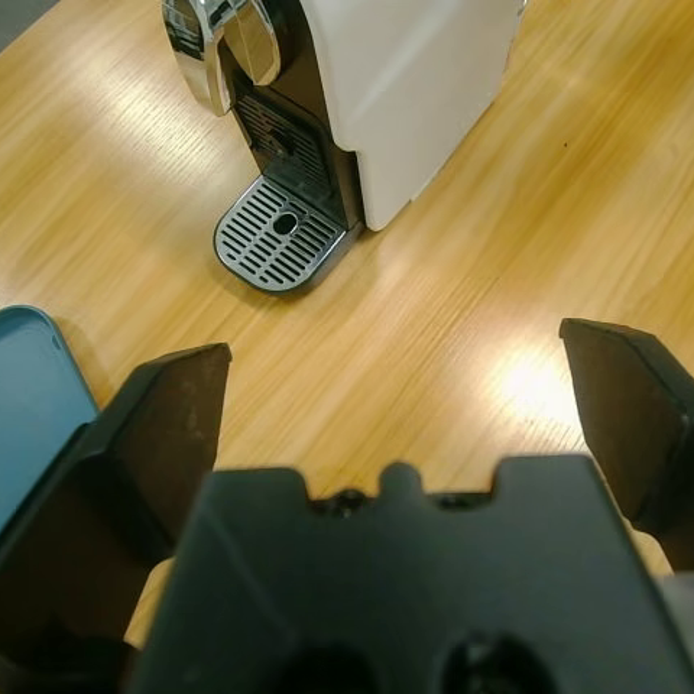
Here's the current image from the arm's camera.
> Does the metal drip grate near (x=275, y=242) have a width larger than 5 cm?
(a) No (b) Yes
(b)
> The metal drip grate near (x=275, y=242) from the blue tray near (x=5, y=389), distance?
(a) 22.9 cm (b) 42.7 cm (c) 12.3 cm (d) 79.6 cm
(a)
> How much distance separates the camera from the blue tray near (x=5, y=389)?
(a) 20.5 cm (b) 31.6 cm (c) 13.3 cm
(b)
